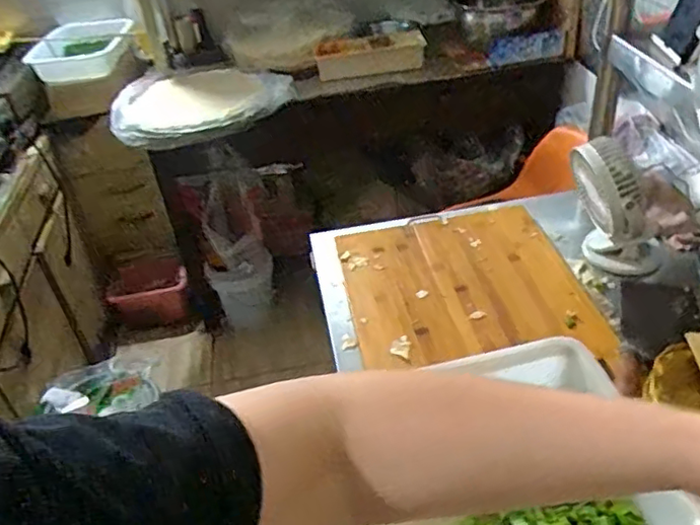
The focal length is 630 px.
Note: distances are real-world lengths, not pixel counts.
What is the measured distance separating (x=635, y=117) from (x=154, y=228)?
4.694ft

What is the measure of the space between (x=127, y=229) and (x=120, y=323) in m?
0.34

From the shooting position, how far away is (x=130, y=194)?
193.1cm

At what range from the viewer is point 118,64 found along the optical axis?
1.76 m

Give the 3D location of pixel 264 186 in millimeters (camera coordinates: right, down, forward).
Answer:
(-263, -232, 1924)

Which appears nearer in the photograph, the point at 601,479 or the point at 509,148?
the point at 601,479

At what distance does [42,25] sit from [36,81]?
10.10 inches

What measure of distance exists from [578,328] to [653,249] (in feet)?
0.79

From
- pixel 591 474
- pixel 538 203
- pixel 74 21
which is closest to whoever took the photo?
pixel 591 474

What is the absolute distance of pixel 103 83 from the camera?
1.77 m

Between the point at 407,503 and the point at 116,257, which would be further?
the point at 116,257

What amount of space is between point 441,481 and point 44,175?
67.95 inches

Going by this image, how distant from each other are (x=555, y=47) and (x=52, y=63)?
1.41 m

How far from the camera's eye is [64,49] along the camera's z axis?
1.82 metres

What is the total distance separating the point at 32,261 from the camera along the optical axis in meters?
1.65

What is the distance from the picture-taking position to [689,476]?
316mm

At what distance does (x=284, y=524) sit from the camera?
32.2cm

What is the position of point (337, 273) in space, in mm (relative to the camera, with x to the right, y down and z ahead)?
(-20, 17, 1001)

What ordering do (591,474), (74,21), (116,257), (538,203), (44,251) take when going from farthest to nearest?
1. (116,257)
2. (74,21)
3. (44,251)
4. (538,203)
5. (591,474)

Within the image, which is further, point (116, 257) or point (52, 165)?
point (116, 257)

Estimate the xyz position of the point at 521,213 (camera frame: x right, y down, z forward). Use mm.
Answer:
(298, -85, 1086)

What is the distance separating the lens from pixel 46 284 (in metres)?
1.69

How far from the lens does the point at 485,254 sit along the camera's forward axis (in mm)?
1005
